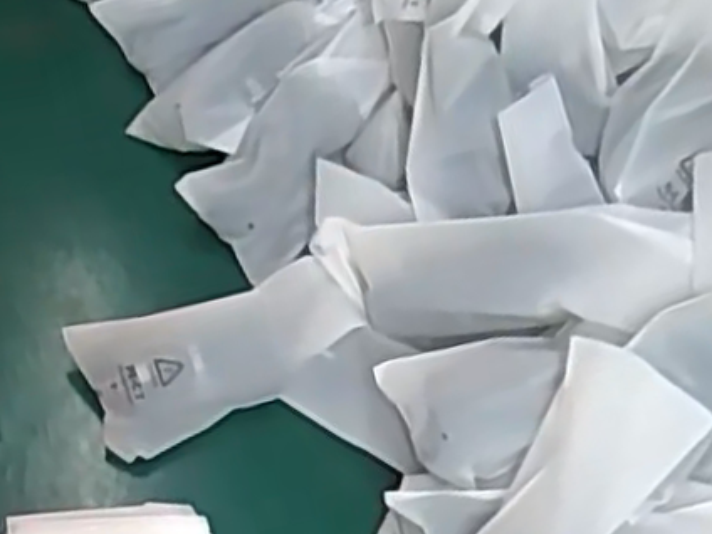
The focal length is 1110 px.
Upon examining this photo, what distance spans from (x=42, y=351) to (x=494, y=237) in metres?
0.19

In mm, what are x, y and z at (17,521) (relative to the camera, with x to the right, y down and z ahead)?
(-123, 93, 385)

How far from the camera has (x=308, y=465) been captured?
0.44 m

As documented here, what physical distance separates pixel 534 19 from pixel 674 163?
80 mm

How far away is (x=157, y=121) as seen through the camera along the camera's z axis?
50.2 cm

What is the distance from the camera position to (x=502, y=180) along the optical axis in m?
0.46

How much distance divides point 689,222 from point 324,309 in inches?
5.80

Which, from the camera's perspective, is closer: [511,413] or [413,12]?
[511,413]

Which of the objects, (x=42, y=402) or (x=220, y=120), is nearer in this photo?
(x=42, y=402)

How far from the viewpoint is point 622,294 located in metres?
0.43

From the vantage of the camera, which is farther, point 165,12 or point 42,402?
point 165,12

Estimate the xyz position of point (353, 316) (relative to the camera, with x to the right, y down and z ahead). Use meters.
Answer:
(-0.002, 0.021, 0.450)

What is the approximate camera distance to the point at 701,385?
0.42 metres

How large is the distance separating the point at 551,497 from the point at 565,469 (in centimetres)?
1.1

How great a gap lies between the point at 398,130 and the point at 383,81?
0.03m

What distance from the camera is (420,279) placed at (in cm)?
44.9

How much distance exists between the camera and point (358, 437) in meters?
0.44

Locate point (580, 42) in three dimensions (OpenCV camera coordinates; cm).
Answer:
(8.7, -8.8, 46.7)

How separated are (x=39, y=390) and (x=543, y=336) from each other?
202 millimetres

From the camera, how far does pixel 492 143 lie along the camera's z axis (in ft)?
1.51

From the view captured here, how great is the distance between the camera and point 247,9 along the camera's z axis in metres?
0.51
